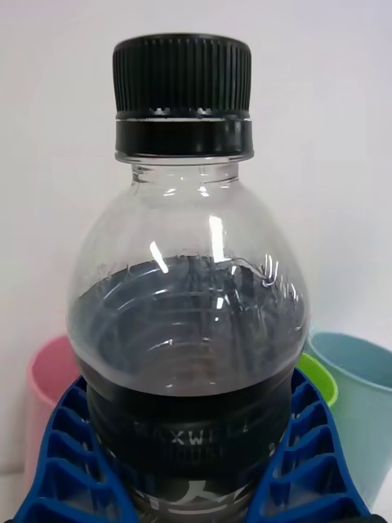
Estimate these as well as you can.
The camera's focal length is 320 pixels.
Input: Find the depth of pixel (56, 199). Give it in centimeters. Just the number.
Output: 34.6
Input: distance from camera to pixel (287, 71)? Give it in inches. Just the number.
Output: 15.0
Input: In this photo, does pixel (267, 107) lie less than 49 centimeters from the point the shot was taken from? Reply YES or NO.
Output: YES
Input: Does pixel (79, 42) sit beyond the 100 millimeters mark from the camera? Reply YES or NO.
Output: YES
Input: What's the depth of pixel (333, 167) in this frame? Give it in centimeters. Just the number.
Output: 43.9
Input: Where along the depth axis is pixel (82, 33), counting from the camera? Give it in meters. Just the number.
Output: 0.307
